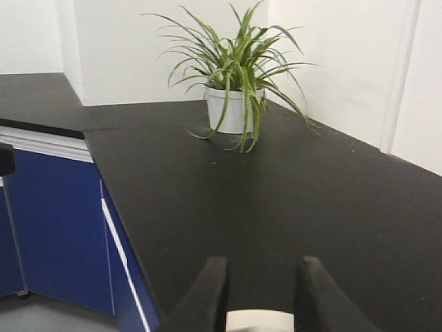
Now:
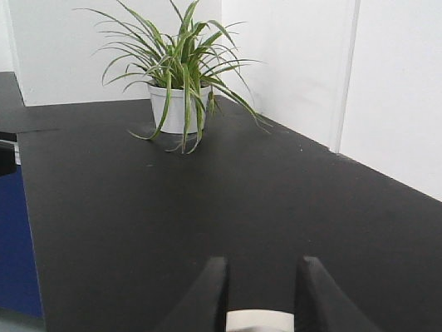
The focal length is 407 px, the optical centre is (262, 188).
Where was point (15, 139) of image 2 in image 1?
[82, 136]
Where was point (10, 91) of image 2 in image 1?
[65, 91]
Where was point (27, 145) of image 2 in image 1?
[97, 142]
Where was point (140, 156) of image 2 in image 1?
[203, 153]
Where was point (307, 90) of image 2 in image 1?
[358, 92]
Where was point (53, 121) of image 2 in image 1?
[115, 120]
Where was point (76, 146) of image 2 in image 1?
[142, 144]
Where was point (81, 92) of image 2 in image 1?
[136, 93]
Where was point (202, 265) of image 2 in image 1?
[283, 254]
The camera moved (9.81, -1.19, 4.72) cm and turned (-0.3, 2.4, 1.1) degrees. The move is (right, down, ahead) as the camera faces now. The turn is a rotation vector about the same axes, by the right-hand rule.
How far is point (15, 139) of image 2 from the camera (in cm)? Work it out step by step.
In image 1: (82, 136)
Lens distortion: small
Corrected for the turn = (82, 136) rotated by (0.3, -2.4, -1.1) degrees = (60, 136)
Parallax in x = 60 − 15 = 45 px
Pixels from centre = 60 − 262 = -202 px
Depth = (focal length × move right − pixels from centre × move ahead) / parallax = (407 × 9.81 − (-202) × 4.72) / 45 = (3992.67 − (-953.44)) / 45 = 4946.11 / 45 = 109.9 cm
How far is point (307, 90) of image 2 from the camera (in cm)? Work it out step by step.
In image 1: (358, 92)
Lens distortion: small
Corrected for the turn = (358, 92) rotated by (0.3, -2.4, -1.1) degrees = (338, 89)
Parallax in x = 338 − 307 = 31 px
Pixels from centre = 338 − 262 = 76 px
Depth = (focal length × move right − pixels from centre × move ahead) / parallax = (407 × 9.81 − 76 × 4.72) / 31 = (3992.67 − 358.72) / 31 = 3633.95 / 31 = 117.2 cm
